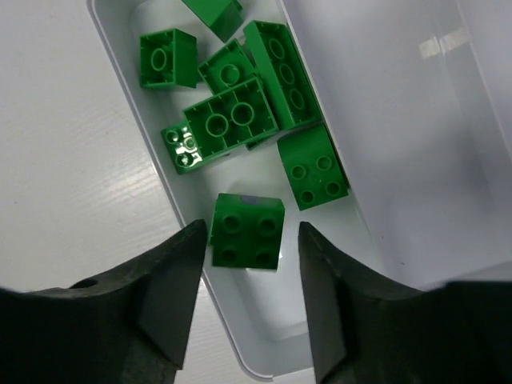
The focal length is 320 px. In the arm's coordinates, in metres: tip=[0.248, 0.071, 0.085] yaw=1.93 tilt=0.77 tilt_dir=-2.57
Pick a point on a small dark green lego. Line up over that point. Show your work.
Small dark green lego: at (246, 232)
Going straight down, the gripper lands at: (252, 227)
Error right in the image ≈ -0.003 m
Error up in the image ≈ -0.002 m
Image right, in the arm's axes = (cos(yaw), sin(yaw)) = (cos(1.93), sin(1.93)) = (-0.352, 0.936)
Image up, in the arm's axes = (-sin(yaw), cos(yaw)) = (-0.936, -0.352)
Move = error right · image right + error up · image up = -0.003 · (-0.352, 0.936) + (-0.002) · (-0.936, -0.352) = (0.003, -0.002) m
Target = tip + move = (0.248, 0.071) + (0.003, -0.002) = (0.251, 0.069) m
Length of the move = √(0.003² + (-0.002)²) = 0.004 m
Lined up to begin with (within 0.02 m)? 0.004 < 0.02, so yes
